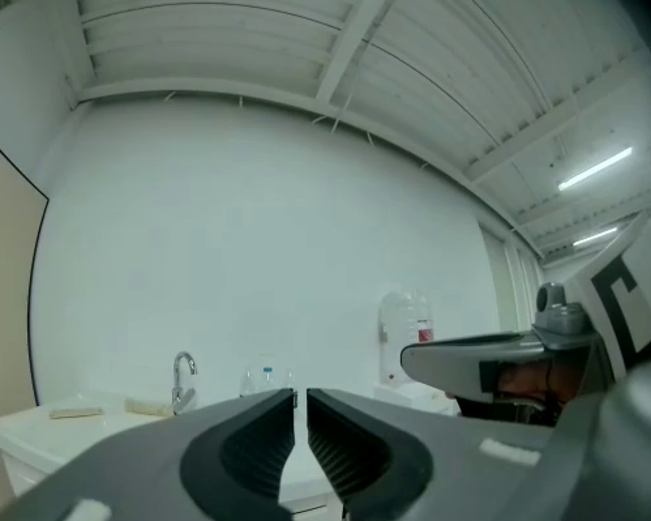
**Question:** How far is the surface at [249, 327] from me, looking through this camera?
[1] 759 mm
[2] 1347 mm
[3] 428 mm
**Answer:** [1]

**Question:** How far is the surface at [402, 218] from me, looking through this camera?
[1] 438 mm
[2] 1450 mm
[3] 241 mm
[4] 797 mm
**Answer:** [2]

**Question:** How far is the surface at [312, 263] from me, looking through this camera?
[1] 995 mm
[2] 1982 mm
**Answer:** [1]

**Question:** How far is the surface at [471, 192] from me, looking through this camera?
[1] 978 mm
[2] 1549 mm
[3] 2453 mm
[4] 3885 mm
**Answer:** [3]

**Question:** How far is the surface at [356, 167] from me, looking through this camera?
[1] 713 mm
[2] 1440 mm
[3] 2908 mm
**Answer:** [2]

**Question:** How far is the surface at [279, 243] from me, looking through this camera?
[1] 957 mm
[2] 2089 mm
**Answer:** [1]

